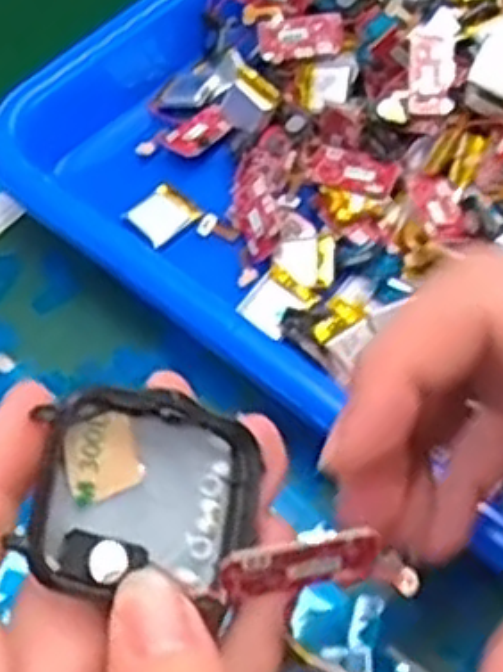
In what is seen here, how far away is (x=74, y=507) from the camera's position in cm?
20.1

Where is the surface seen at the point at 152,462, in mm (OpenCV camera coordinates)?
(-19, 25, 212)

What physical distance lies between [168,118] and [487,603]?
0.666ft

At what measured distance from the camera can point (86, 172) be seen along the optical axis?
1.224 ft

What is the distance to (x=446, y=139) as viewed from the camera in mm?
346

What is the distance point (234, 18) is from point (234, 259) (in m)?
0.102

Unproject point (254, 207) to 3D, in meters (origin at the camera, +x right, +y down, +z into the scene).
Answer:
(0.001, -0.043, 0.355)

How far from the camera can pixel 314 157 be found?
0.367 m

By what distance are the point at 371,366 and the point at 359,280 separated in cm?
15.1

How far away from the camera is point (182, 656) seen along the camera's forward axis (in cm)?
18.6

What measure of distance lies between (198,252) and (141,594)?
0.181 meters

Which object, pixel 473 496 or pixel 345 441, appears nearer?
pixel 345 441

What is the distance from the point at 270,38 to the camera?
383mm

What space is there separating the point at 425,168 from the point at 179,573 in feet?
0.602

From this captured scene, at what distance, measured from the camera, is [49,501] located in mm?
198

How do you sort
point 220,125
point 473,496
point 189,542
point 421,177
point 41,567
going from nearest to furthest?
1. point 41,567
2. point 189,542
3. point 473,496
4. point 421,177
5. point 220,125

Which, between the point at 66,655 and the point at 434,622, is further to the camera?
the point at 434,622

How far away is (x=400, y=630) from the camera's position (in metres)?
0.296

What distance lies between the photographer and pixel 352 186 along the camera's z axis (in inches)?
14.04

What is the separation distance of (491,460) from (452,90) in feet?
0.492

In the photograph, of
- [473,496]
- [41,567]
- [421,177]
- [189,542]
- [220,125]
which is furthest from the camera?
[220,125]

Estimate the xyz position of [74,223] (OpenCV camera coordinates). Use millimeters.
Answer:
(-57, -36, 339)

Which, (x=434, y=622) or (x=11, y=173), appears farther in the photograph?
(x=11, y=173)
